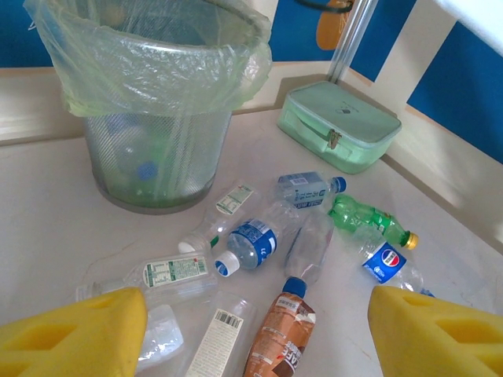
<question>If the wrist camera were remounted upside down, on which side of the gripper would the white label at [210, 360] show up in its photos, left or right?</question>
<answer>right</answer>
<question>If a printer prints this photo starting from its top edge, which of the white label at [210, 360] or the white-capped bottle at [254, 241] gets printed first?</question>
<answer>the white-capped bottle</answer>
